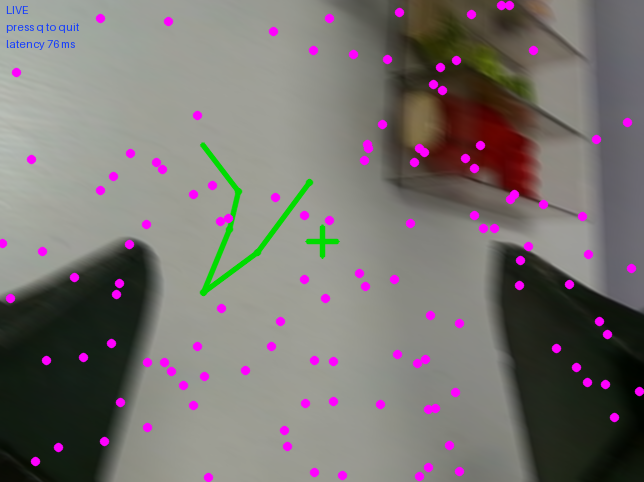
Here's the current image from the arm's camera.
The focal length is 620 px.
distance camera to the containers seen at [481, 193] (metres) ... 0.471
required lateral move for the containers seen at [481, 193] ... right
